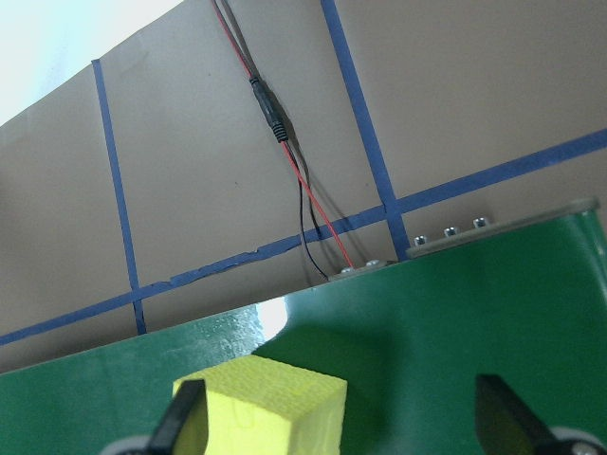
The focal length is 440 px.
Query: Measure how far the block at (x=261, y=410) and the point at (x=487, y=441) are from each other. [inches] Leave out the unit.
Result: 3.5
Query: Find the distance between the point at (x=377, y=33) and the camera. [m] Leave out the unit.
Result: 0.299
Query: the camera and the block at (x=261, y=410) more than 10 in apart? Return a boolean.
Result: False
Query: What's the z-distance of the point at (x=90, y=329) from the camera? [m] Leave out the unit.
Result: 0.407
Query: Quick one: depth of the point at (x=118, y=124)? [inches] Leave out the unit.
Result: 16.2
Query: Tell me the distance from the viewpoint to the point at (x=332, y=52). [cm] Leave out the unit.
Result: 31.4
